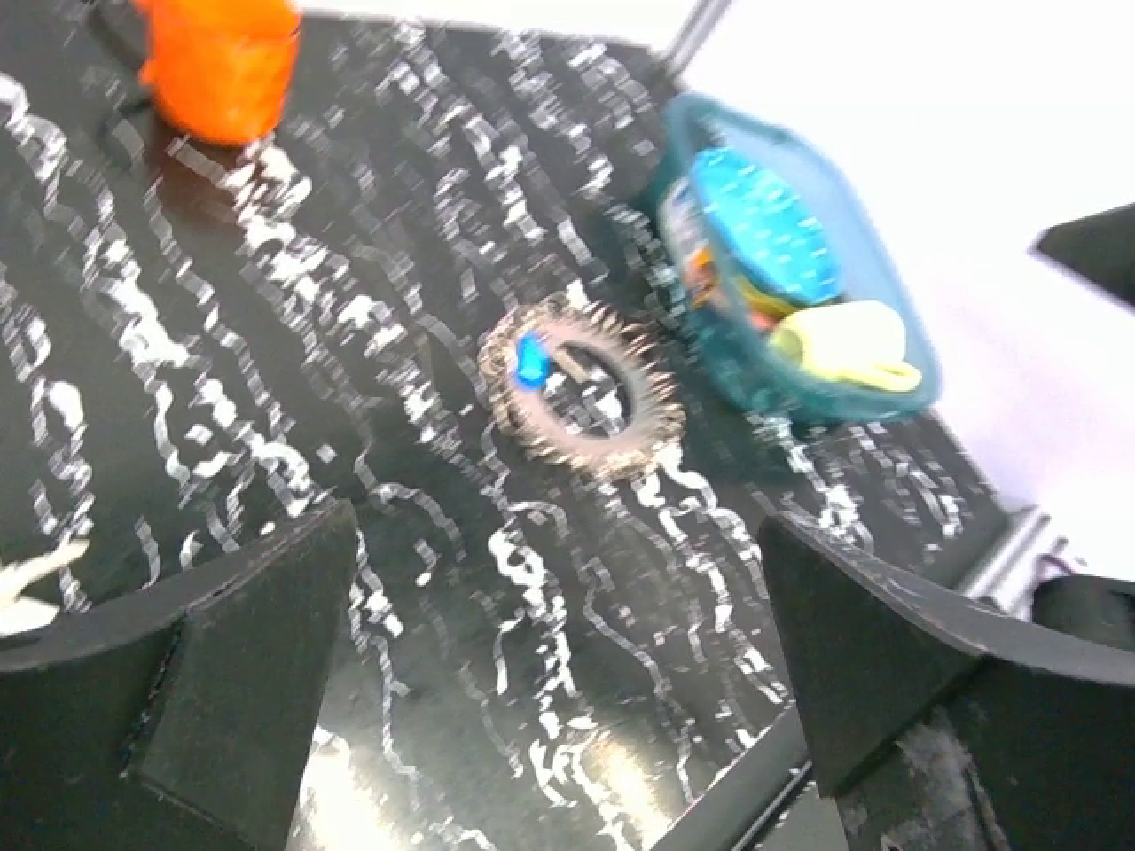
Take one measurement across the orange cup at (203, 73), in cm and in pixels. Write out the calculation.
Real size ≈ 9.9 cm
Endpoints: (142, 73), (291, 73)
Size in the image = 291 − 142 = 149 px
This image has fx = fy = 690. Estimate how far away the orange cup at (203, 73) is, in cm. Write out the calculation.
Depth = focal length × real size / size in the image = 690 × 9.9 / 149 = 45.8 cm
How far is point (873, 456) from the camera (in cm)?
67.8
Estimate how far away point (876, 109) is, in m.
0.780
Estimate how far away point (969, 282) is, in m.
0.765
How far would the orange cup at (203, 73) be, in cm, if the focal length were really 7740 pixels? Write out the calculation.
Depth = focal length × real size / size in the image = 7740 × 9.9 / 149 = 514.3 cm
